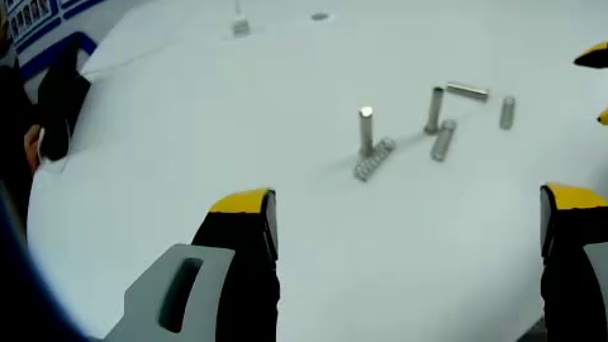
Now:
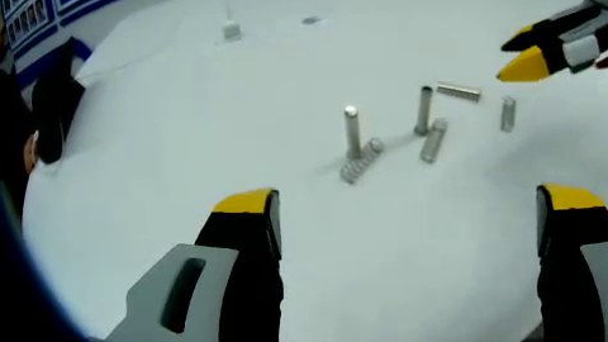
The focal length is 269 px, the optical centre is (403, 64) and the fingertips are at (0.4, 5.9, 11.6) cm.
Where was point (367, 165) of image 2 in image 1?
[379, 163]
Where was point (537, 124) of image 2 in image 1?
[541, 124]
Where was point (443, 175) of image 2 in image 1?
[452, 173]
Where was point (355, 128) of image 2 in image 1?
[368, 127]
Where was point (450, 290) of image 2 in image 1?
[456, 286]
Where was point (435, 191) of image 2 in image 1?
[443, 189]
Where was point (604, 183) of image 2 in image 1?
[606, 182]
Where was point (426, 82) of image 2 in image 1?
[437, 84]
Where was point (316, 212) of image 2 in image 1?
[328, 209]
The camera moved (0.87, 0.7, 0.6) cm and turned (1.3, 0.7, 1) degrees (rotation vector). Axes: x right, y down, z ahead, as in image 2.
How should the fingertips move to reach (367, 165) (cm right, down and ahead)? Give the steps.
In image 1: (379, 163)
Lens distortion: small
Corrected for the turn = (379, 163) rotated by (-1.3, -0.7, -1) degrees = (377, 171)
Parallax in x = 377 − 367 = 10 px
Pixels from centre = 377 − 403 = -26 px
Depth = (focal length × move right − pixels from centre × move ahead) ÷ parallax = (269 × 0.87 − (-26) × 0.6) ÷ 10 = (234.03 − (-15.6)) ÷ 10 = 249.63 ÷ 10 = 25.0 cm
Right of the camera ≈ -3.6 cm
Down from the camera ≈ 9.9 cm
From the fingertips = (right, down, depth) − fingertips = (-3.6, 9.9, 25.0) − (0.4, 5.9, 11.6) = (-4.0, 4.0, 13.4) cm
Between the fingers? no
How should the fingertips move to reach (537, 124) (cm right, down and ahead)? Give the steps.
In image 1: (541, 124)
Lens distortion: too large to triangulate
Depth by eye ≈ 30.5 cm
Right of the camera ≈ 17.0 cm
Down from the camera ≈ 7.7 cm
From the fingertips = (right, down, depth) − fingertips = (17.0, 7.7, 30.5) − (0.4, 5.9, 11.6) = (16.6, 1.8, 18.9) cm
Between the fingers? no
